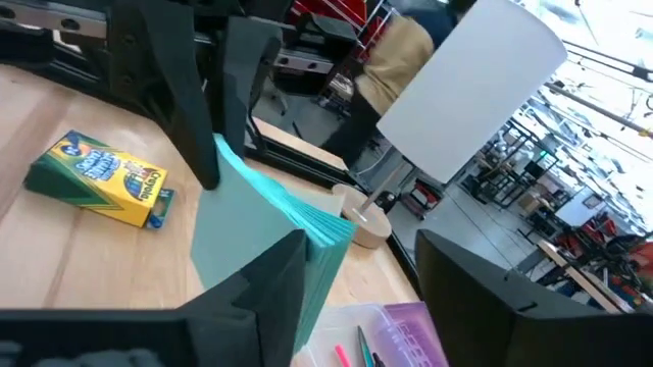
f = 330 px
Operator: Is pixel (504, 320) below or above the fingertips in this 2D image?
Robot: below
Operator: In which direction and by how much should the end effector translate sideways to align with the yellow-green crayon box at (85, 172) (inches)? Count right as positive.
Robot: -9.0
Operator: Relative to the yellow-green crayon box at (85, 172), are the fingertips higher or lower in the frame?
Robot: lower
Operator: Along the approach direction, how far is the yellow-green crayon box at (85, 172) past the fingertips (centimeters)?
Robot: 18.3
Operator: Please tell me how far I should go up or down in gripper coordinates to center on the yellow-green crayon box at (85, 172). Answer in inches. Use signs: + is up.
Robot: -1.5
